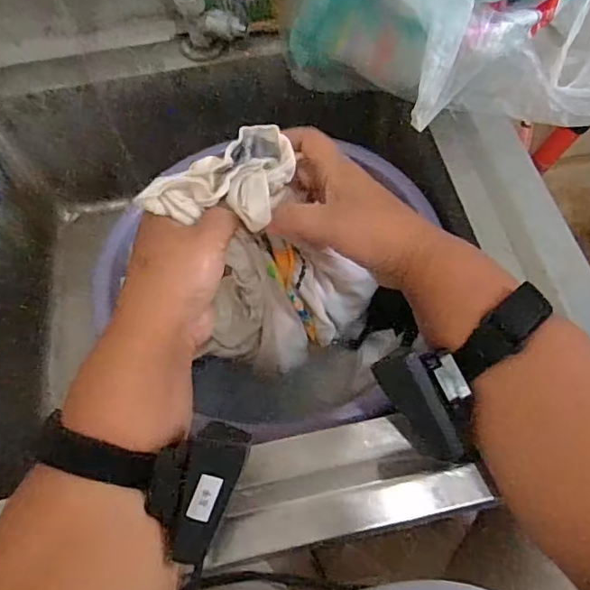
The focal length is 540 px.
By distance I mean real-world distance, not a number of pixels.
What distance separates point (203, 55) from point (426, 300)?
397 millimetres

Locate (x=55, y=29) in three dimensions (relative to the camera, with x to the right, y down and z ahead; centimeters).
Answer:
(-25.3, -28.2, 57.0)

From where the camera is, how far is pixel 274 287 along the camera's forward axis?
16.89 inches

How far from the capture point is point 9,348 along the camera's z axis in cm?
52.6

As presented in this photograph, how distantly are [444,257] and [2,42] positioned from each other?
530 millimetres

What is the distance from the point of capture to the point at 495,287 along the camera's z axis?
319 mm

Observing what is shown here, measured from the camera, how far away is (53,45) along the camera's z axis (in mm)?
580

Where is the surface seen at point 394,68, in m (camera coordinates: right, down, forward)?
(0.096, -0.218, 0.503)

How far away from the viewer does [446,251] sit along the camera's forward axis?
324 millimetres

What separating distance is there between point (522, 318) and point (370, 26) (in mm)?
324

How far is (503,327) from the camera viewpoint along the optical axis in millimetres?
318

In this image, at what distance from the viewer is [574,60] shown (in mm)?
502

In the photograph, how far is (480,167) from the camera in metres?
0.459

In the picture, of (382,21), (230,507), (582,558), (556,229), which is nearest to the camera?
(582,558)

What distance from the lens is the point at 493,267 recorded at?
1.051 feet

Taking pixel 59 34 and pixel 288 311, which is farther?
pixel 59 34

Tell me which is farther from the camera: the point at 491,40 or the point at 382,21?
the point at 382,21

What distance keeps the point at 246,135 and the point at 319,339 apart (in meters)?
0.205

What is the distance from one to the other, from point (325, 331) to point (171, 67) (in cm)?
33.1

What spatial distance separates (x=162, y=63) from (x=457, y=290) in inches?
16.71

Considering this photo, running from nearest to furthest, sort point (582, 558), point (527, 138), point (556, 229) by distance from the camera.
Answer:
point (582, 558) → point (556, 229) → point (527, 138)

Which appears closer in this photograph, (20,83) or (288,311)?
(288,311)

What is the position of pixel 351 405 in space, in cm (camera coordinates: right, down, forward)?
(4.7, 9.0, 45.7)
